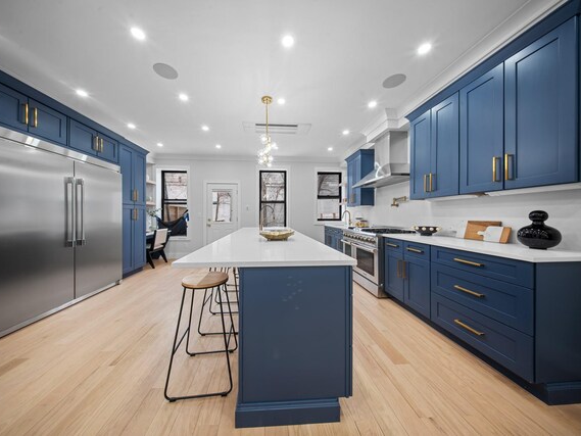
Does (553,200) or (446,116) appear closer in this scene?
(553,200)

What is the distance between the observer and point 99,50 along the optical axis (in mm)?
2020

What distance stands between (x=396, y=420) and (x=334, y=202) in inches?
220

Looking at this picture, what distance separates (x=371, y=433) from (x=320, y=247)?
1060 mm

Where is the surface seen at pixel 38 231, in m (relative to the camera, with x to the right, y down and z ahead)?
(-2.67, 0.14, 2.27)

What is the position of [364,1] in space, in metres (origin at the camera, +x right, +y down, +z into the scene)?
(0.51, -1.54, 1.67)

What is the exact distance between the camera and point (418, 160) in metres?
3.10

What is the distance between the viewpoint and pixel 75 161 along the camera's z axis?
2729 millimetres

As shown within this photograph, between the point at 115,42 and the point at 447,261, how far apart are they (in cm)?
355

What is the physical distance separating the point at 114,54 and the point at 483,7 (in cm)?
310

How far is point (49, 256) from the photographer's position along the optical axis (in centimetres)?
240

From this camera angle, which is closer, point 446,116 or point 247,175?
point 446,116

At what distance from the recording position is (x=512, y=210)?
2240 mm

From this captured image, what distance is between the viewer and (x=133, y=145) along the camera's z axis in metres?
4.25

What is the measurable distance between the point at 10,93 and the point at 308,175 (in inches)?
211

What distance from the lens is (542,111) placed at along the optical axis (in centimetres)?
175

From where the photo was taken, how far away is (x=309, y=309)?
1280 mm

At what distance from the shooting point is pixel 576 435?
128 cm

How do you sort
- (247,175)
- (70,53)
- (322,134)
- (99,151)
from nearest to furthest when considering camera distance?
1. (70,53)
2. (99,151)
3. (322,134)
4. (247,175)

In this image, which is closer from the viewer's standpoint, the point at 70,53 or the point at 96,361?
the point at 96,361

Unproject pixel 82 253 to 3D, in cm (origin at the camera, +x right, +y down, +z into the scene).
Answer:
(-274, 47, 285)

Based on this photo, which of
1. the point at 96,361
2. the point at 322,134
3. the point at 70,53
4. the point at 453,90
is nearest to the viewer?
the point at 96,361

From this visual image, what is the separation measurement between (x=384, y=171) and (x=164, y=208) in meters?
5.42
